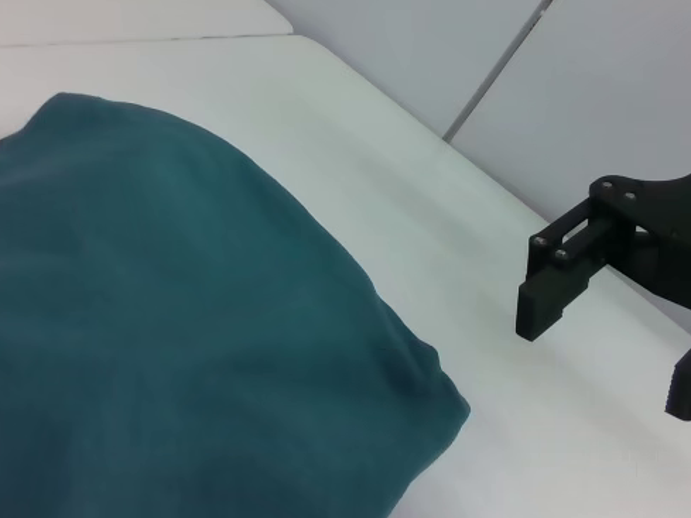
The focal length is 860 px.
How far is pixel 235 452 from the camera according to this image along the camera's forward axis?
27.5cm

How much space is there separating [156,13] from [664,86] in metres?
0.419

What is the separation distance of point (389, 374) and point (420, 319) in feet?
0.507

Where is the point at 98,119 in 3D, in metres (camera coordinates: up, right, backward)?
(0.061, -0.108, -0.375)

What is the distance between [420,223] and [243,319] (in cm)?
32.7

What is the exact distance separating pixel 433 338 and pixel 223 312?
0.214m

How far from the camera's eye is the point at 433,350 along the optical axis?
388 mm

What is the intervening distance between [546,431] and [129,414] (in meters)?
0.303

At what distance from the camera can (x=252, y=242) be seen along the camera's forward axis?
1.158 ft

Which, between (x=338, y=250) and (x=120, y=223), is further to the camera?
(x=338, y=250)

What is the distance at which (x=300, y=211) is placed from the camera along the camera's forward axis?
1.265ft

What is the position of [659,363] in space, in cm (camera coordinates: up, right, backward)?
(-8.1, 24.2, -67.5)

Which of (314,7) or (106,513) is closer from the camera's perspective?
(106,513)

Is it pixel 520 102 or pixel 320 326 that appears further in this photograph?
pixel 520 102

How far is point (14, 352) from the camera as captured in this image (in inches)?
9.75

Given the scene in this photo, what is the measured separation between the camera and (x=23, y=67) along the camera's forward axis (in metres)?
0.481

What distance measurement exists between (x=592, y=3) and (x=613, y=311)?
25.9 centimetres

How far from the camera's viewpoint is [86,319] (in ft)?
0.900

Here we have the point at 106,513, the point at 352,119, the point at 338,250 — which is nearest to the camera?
the point at 106,513

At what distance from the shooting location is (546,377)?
0.547 m

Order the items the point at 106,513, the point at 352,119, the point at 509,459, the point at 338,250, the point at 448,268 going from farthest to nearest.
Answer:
the point at 352,119, the point at 448,268, the point at 509,459, the point at 338,250, the point at 106,513

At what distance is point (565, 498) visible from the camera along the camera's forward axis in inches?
17.82

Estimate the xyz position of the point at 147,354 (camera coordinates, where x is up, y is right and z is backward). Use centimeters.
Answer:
(-3.1, -6.3, -27.6)
